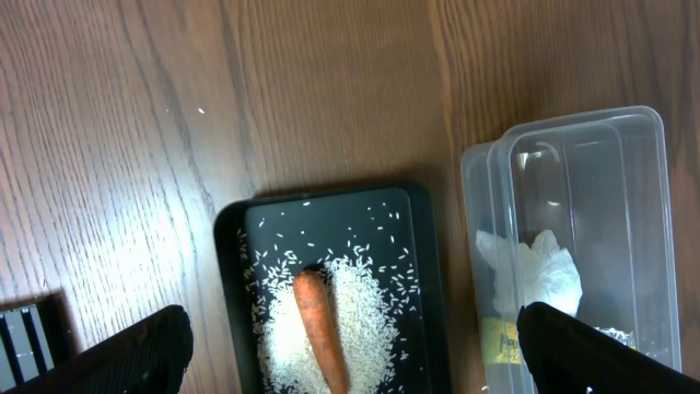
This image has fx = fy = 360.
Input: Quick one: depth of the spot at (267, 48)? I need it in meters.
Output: 0.320 meters.
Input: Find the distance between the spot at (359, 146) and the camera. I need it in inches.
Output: 13.3 inches.
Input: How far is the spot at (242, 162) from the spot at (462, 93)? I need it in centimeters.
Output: The distance is about 22.0 centimeters.
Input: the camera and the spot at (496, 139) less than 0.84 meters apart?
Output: Yes
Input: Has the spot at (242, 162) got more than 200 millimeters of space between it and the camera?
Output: Yes
